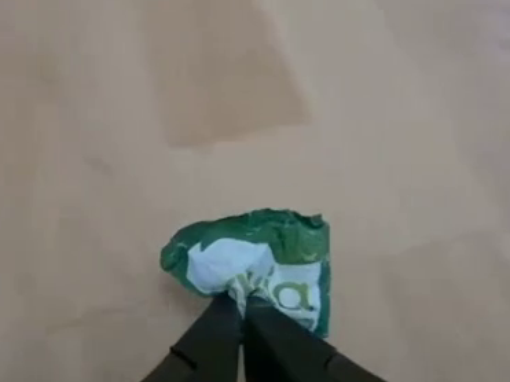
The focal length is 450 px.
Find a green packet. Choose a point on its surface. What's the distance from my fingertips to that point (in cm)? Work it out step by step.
Where the fingertips would meet: at (237, 314), depth: about 10.9 cm
Green packet: at (253, 254), depth: about 10.9 cm
Ahead = object depth - fingertip depth = 10.9 - 10.9 = 0.0 cm
Right of the fingertips: about 0.4 cm
Down from the fingertips: about -1.4 cm
Straight-line distance = sqrt(ahead^2 + right^2 + down^2) = sqrt(0.0^2 + 0.4^2 + (-1.4)^2) = 1.5 cm
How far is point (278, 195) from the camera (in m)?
0.139
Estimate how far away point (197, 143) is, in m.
0.146
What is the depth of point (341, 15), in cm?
17.4
